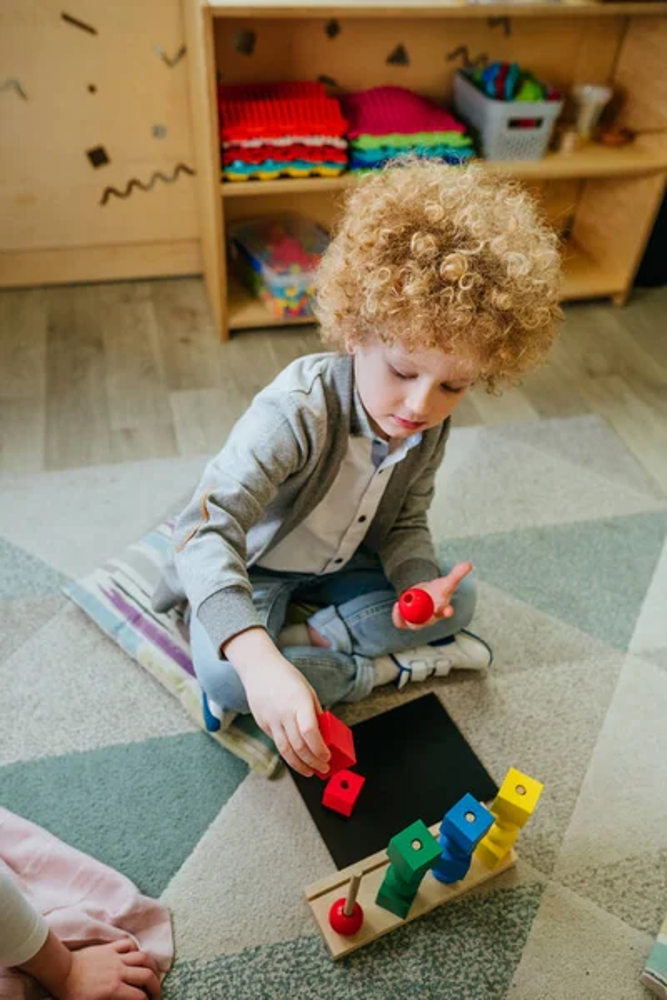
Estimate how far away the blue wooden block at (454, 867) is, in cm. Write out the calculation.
Opposite edges: (459, 851), (441, 883)
True span ~ 4.1 cm
Apparent span = sqrt((459 - 441)**2 + (883 - 851)**2) = 37 px
Focal length ~ 740 px
Distance = focal length * true span / apparent span = 740 * 4.1 / 37 = 82.0 cm
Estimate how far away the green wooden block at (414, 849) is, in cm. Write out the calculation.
Opposite edges: (429, 830), (395, 875)
True span ~ 5.5 cm
Apparent span = sqrt((429 - 395)**2 + (875 - 830)**2) = 56 px
Distance = focal length * true span / apparent span = 740 * 5.5 / 56 = 72.7 cm
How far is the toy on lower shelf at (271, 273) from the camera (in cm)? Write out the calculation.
Opposite edges: (282, 214), (282, 319)
True span ~ 24.8 cm
Apparent span = 319 - 214 = 105 px
Distance = focal length * true span / apparent span = 740 * 24.8 / 105 = 174.8 cm
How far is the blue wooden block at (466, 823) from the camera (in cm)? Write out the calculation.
Opposite edges: (475, 799), (442, 846)
True span ~ 5.7 cm
Apparent span = sqrt((475 - 442)**2 + (846 - 799)**2) = 57 px
Distance = focal length * true span / apparent span = 740 * 5.7 / 57 = 74.0 cm
